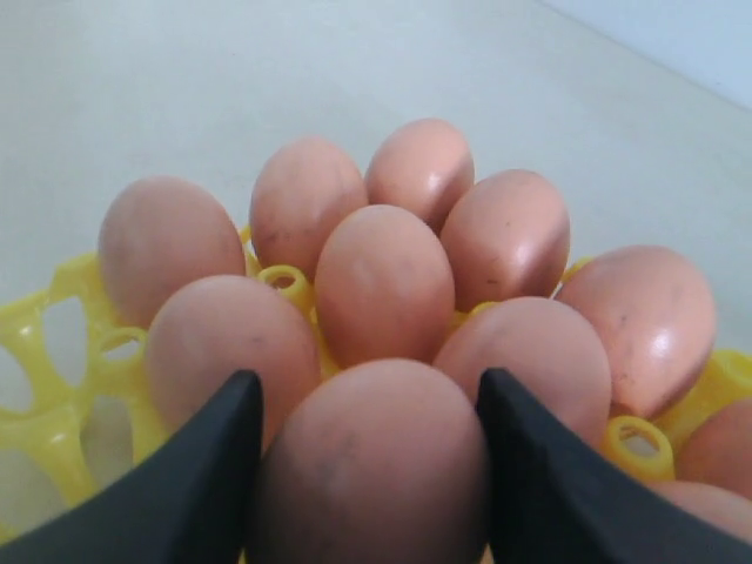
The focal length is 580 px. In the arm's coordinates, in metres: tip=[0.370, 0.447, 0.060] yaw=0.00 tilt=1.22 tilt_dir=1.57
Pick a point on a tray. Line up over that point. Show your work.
Tray: pixel (71, 294)
Where the gripper would land: (371, 411)
Gap right in the picture ≈ -0.095 m
Gap up in the picture ≈ 0.065 m
Picture right, in the arm's axes = (cos(yaw), sin(yaw)) = (cos(0.00), sin(0.00)) = (1.000, 0.000)
Picture up, in the arm's axes = (-sin(yaw), cos(yaw)) = (0.000, 1.000)
Move = gap right × picture right + gap up × picture up = -0.095 × (1.000, 0.000) + 0.065 × (0.000, 1.000) = (-0.095, 0.065) m
Goal = tip + move = (0.370, 0.447) + (-0.095, 0.065) = (0.275, 0.512) m
Length of the move = √((-0.095)² + 0.065²) = 0.115 m
Lined up before moving (within 0.02 m)? 0.115 ≥ 0.02, so no
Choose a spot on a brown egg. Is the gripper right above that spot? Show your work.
Brown egg: pixel (370, 470)
Where the gripper would land: (371, 411)
Gap right in the picture ≈ -0.001 m
Gap up in the picture ≈ -0.025 m
Picture right, in the arm's axes = (cos(yaw), sin(yaw)) = (cos(0.00), sin(0.00)) = (1.000, 0.000)
Picture up, in the arm's axes = (-sin(yaw), cos(yaw)) = (0.000, 1.000)
Move = gap right × picture right + gap up × picture up = -0.001 × (1.000, 0.000) + (-0.025) × (0.000, 1.000) = (-0.001, -0.025) m
Goal = tip + move = (0.370, 0.447) + (-0.001, -0.025) = (0.369, 0.422) m
Length of the move = √((-0.001)² + (-0.025)²) = 0.025 m
Lined up (within 0.02 m)? 0.025 ≥ 0.02, so no
